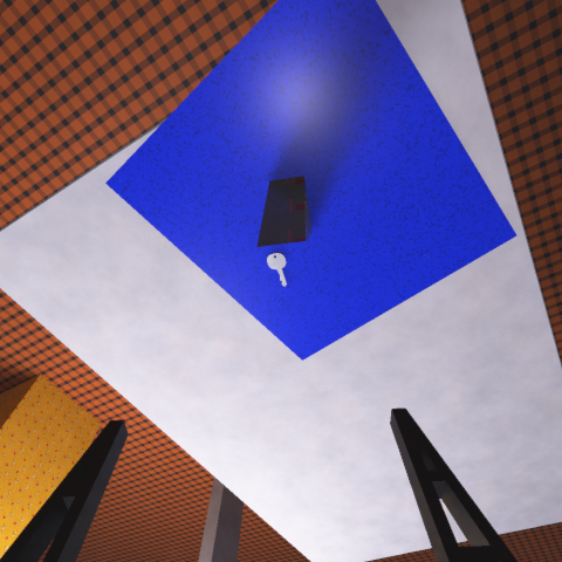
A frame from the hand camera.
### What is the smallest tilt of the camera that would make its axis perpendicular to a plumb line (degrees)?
57 degrees.

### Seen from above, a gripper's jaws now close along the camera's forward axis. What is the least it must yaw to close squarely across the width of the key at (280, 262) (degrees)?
75 degrees.

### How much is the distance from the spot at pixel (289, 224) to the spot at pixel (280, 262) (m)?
0.183 metres.

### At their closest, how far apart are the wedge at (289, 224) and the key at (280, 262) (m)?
0.023 metres.

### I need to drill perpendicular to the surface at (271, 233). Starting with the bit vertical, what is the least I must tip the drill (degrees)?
90 degrees.

